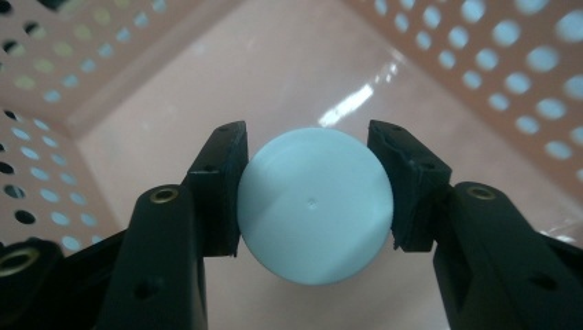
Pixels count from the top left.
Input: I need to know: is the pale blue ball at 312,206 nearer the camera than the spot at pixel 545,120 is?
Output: Yes
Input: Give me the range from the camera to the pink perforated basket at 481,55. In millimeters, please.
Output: 122 mm.
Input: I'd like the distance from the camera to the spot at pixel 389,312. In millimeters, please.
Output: 141 mm, roughly.
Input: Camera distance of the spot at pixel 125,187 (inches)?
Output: It's 7 in away.
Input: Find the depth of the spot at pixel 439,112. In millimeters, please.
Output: Approximately 156 mm.
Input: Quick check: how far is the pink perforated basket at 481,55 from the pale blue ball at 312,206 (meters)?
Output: They're about 0.10 m apart.
